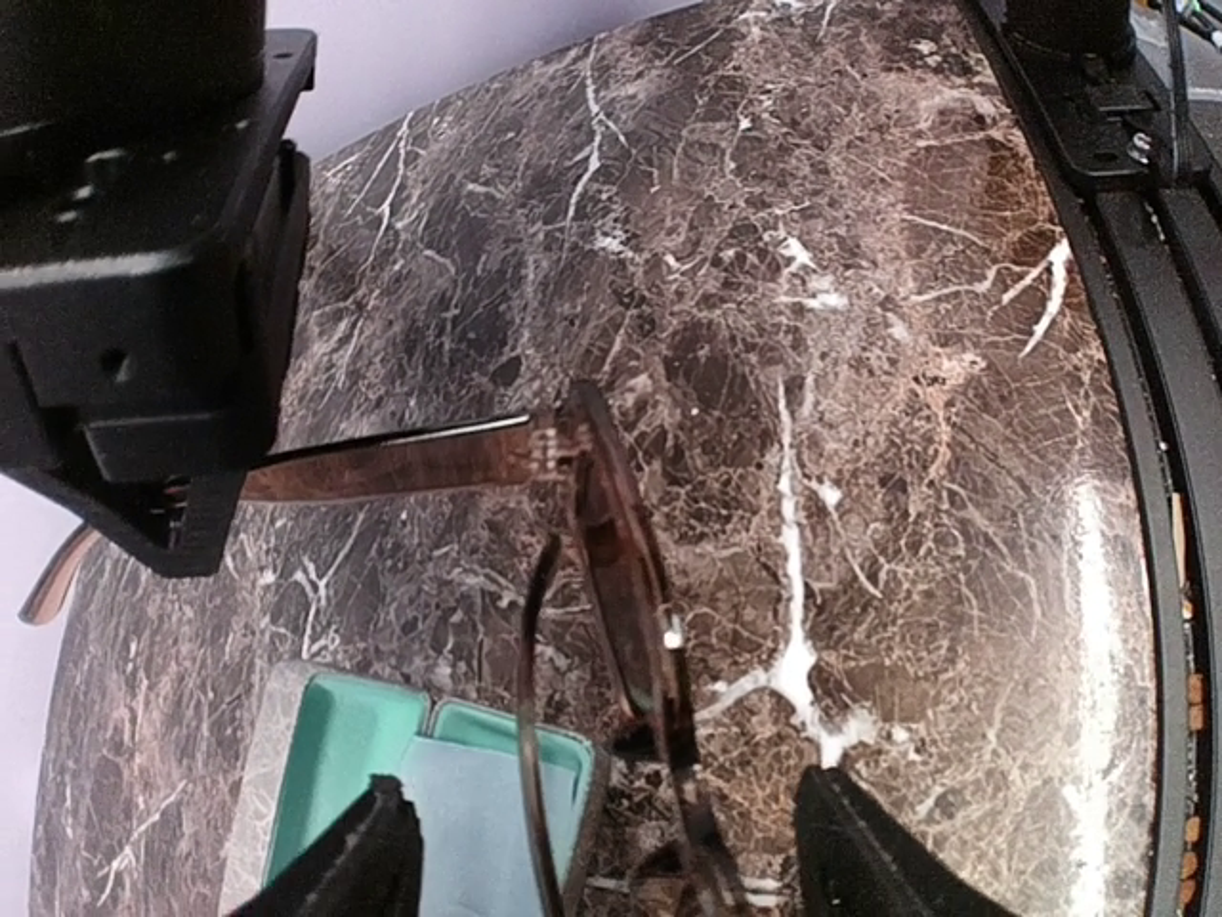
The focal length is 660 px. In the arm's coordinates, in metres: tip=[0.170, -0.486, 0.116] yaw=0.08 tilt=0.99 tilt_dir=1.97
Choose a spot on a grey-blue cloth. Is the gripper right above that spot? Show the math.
Grey-blue cloth: at (464, 791)
Spot straight below the gripper: (757, 791)
Error right in the picture ≈ -0.095 m
Error up in the picture ≈ 0.002 m
Picture right, in the arm's axes = (cos(yaw), sin(yaw)) = (cos(0.08), sin(0.08)) = (0.997, 0.080)
Picture up, in the arm's axes = (-sin(yaw), cos(yaw)) = (-0.080, 0.997)
Move = error right × picture right + error up × picture up = -0.095 × (0.997, 0.080) + 0.002 × (-0.080, 0.997) = (-0.095, -0.006) m
Goal = tip + move = (0.170, -0.486) + (-0.095, -0.006) = (0.075, -0.492) m
Length of the move = √((-0.095)² + (-0.006)²) = 0.095 m
Lined up (within 0.02 m)? 0.095 ≥ 0.02, so no
